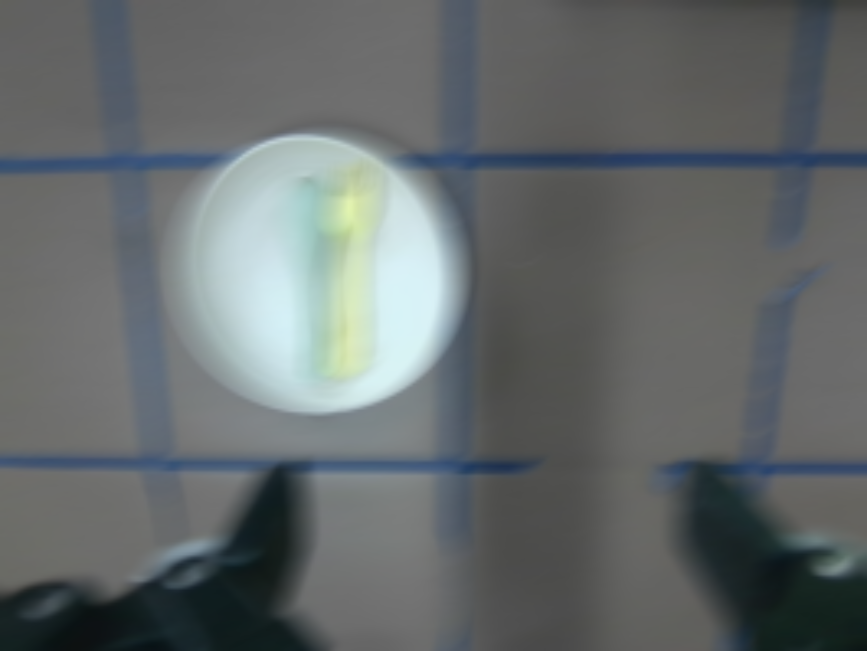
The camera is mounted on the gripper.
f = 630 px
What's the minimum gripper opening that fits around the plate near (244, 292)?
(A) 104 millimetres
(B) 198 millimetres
(B)
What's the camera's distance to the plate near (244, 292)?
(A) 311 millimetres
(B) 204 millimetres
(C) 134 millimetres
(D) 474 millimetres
(D)
